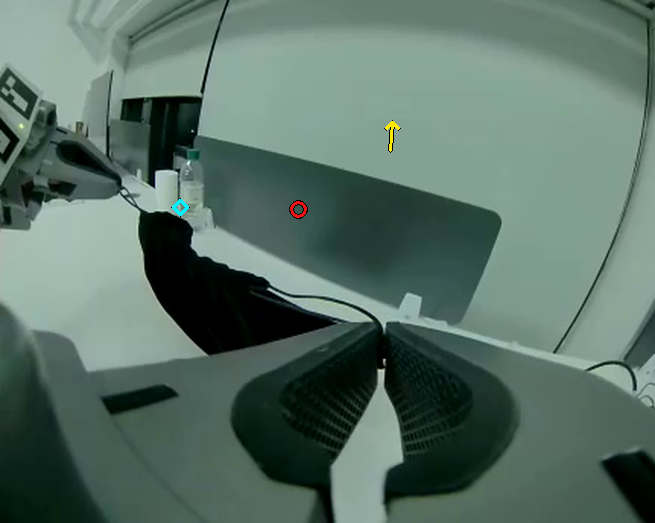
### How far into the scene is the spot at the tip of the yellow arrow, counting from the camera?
about 55.5 cm

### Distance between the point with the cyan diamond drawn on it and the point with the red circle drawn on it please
about 37.2 cm

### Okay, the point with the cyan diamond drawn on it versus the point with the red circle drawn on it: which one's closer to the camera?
the point with the red circle drawn on it

